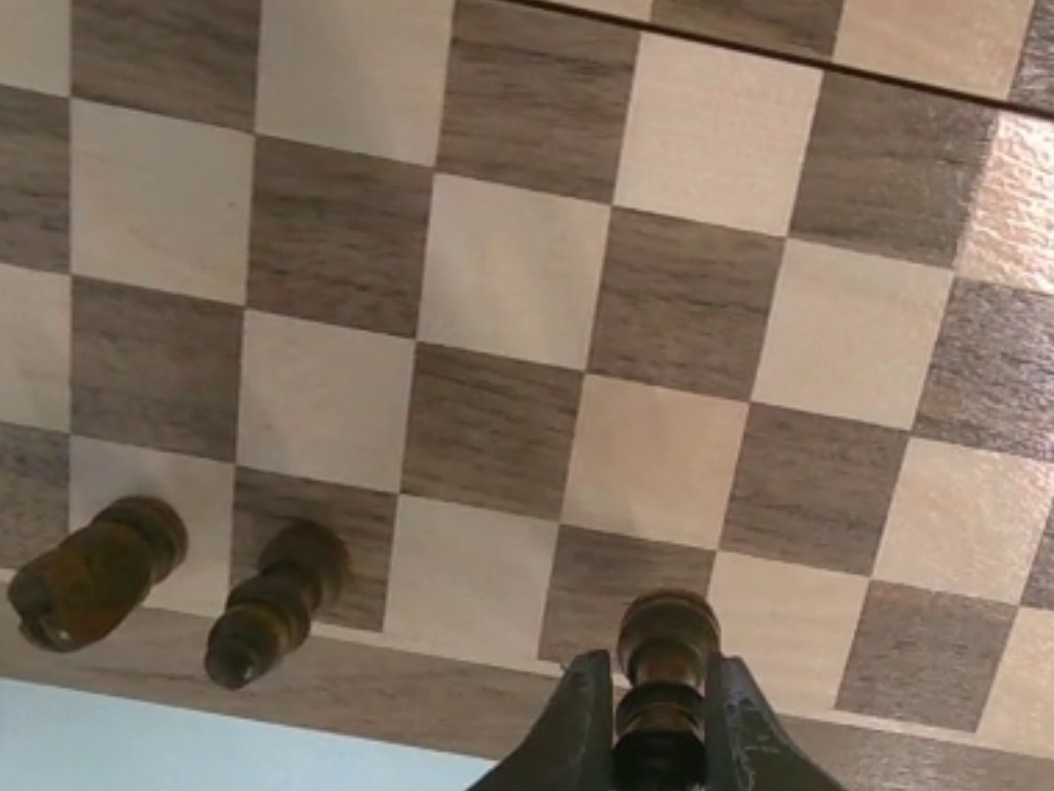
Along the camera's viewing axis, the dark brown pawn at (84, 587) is eighteen centimetres out.
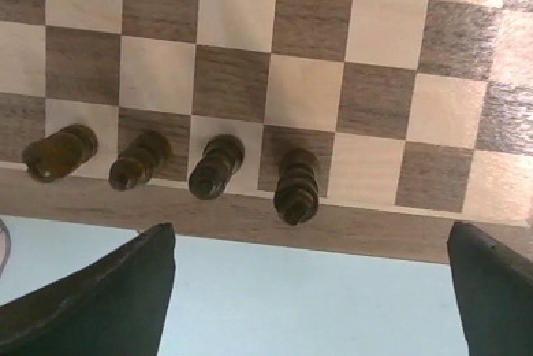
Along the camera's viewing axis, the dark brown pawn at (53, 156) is twenty centimetres out.
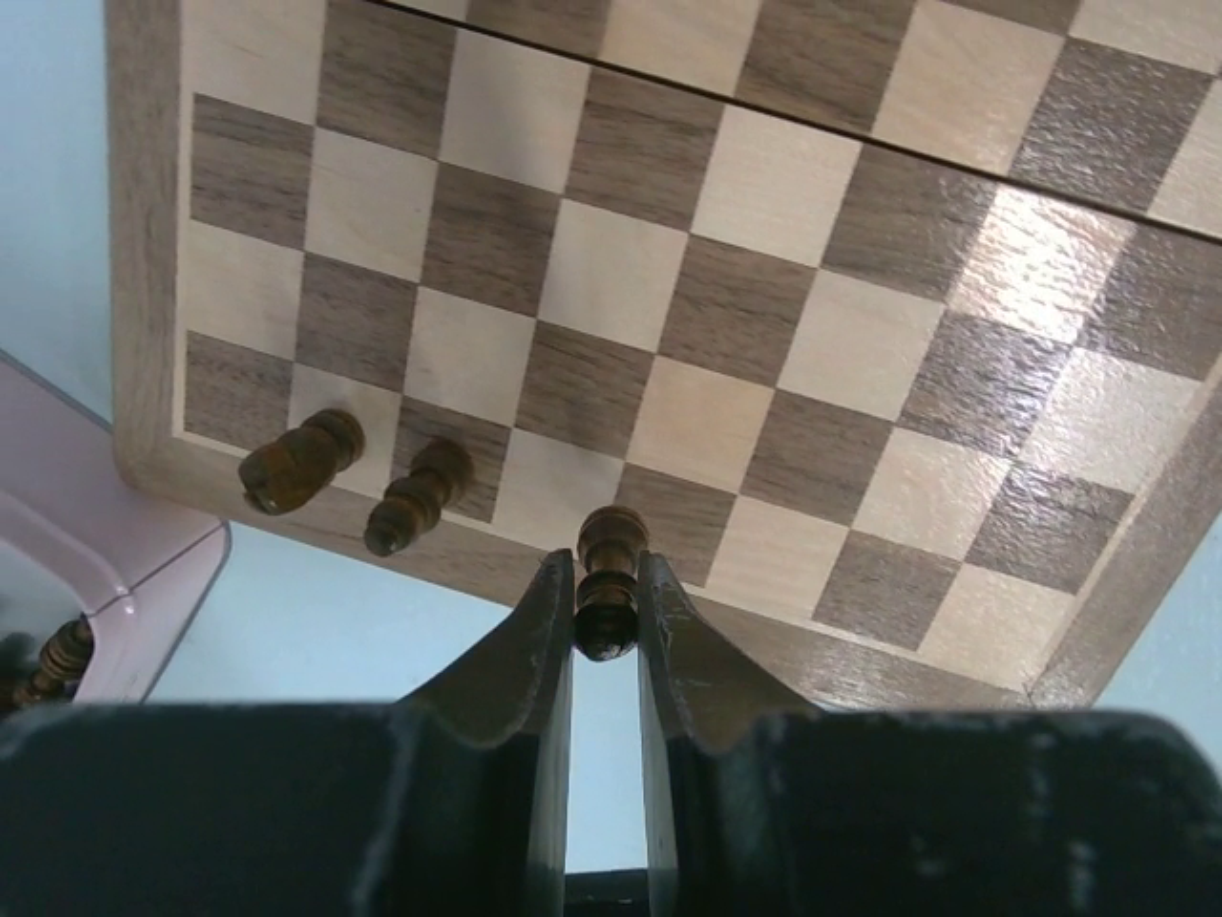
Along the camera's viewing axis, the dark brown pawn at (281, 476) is seventeen centimetres out.
